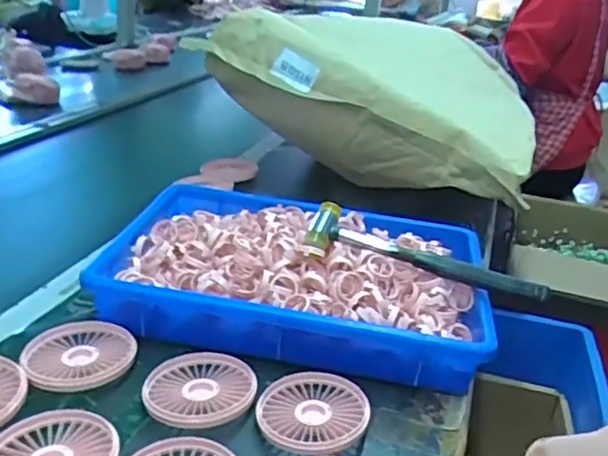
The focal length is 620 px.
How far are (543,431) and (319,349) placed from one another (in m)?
0.562

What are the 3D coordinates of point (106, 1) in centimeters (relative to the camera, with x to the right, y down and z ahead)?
(-63.4, -73.0, 203.3)

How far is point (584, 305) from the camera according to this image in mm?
950

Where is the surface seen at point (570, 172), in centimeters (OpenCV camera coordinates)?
(74.6, -15.5, 170.1)

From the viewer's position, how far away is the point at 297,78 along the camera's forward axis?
2.636 ft

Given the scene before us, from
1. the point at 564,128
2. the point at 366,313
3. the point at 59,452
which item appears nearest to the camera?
the point at 59,452

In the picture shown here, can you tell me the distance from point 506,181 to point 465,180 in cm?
4.9

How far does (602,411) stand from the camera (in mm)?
909

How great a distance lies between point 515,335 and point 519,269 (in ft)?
0.485

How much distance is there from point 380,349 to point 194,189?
320mm

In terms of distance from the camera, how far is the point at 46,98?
124.2cm

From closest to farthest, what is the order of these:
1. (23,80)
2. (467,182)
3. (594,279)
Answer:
(467,182) < (594,279) < (23,80)

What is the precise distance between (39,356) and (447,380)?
34.7 centimetres

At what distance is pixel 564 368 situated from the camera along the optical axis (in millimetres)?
921

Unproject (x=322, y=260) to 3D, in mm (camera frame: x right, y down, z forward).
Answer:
(18, 31, 600)

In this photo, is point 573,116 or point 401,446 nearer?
point 401,446

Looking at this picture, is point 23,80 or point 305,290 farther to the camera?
point 23,80

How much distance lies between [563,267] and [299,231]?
0.633 m

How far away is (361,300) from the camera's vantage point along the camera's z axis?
1.822 ft

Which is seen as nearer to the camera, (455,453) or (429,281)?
(455,453)

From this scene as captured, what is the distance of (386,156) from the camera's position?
0.823 meters

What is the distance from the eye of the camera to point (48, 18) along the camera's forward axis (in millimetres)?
1770

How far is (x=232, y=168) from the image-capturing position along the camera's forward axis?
38.41 inches
